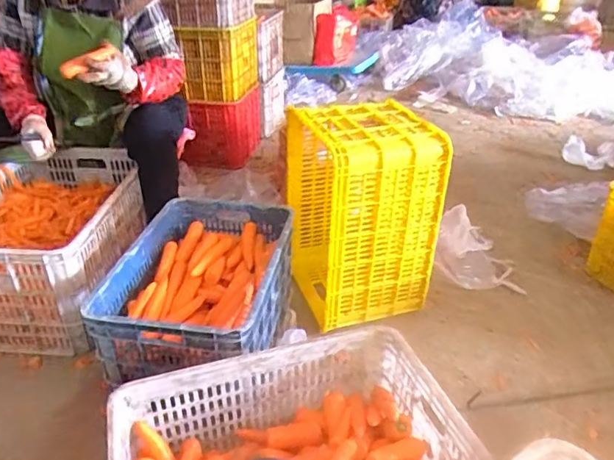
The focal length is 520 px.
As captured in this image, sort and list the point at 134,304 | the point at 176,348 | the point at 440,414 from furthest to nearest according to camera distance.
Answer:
1. the point at 134,304
2. the point at 176,348
3. the point at 440,414

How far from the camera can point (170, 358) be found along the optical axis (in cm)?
108.6

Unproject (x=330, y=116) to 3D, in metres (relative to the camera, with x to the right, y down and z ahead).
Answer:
(0.061, -0.298, 1.357)

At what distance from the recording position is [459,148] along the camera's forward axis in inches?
109.80

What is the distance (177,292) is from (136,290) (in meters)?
0.100

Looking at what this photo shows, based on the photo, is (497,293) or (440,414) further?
(497,293)

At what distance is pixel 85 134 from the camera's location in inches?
65.39

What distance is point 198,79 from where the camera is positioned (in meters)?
2.091

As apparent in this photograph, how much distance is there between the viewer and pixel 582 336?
4.661ft

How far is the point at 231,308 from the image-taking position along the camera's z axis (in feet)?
3.933

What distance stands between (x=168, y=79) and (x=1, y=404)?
0.978 metres

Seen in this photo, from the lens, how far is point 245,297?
1195 mm

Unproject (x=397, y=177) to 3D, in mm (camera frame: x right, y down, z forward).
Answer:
(208, -121, 1195)

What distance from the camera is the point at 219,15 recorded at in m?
1.989

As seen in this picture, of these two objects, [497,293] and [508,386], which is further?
[497,293]

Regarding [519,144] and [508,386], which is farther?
[519,144]

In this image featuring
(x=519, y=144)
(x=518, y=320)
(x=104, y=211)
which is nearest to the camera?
(x=104, y=211)

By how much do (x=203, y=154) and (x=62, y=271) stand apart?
124.9 centimetres

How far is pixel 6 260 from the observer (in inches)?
46.33

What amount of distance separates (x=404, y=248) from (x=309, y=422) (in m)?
0.534

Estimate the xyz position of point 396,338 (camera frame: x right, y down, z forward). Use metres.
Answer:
(0.168, 0.204, 0.975)

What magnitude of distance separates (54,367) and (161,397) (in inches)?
22.45

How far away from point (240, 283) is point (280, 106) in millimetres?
1555
